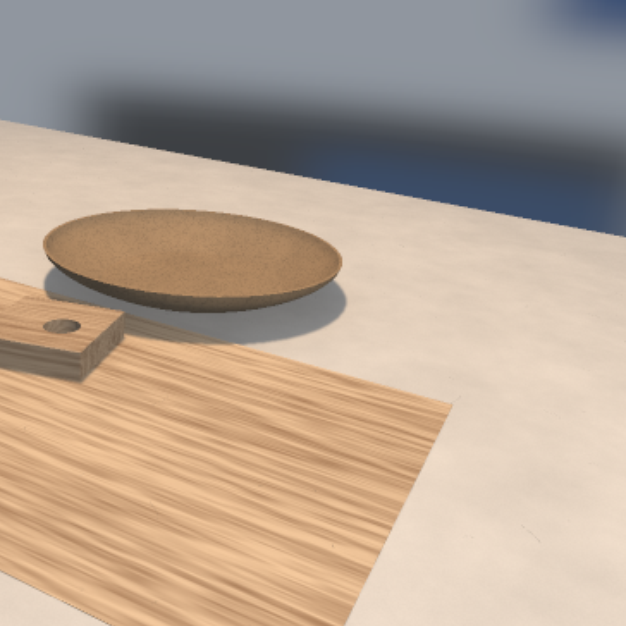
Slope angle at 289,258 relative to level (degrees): 27°
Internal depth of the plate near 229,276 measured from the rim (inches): 1.1 in
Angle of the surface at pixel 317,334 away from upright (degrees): 90°
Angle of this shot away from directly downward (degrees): 69°
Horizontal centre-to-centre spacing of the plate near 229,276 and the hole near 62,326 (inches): 6.2 in
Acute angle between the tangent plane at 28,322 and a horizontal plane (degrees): 0°
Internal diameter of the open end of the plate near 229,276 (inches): 8.6 in
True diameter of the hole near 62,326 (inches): 0.8 in
